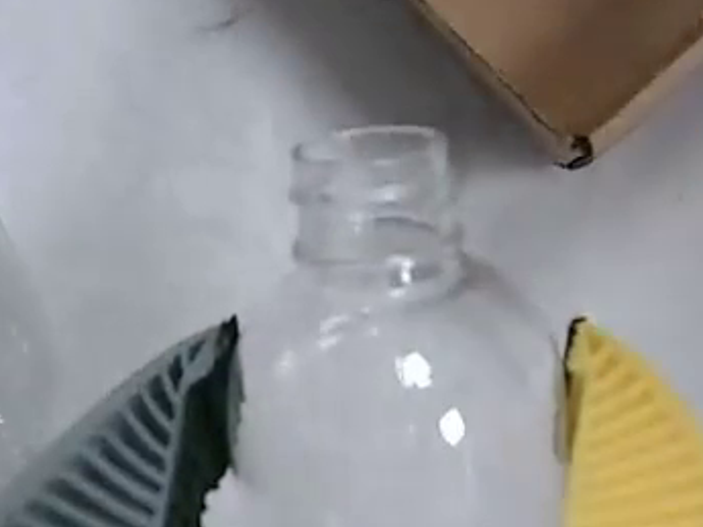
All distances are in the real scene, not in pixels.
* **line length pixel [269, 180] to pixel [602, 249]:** 3.4 inches.
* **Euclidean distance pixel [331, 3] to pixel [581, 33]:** 2.6 inches.
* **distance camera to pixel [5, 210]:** 9.9 inches.
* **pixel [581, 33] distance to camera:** 9.0 inches.
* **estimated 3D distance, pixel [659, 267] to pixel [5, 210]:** 6.8 inches.
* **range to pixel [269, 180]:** 9.5 inches.
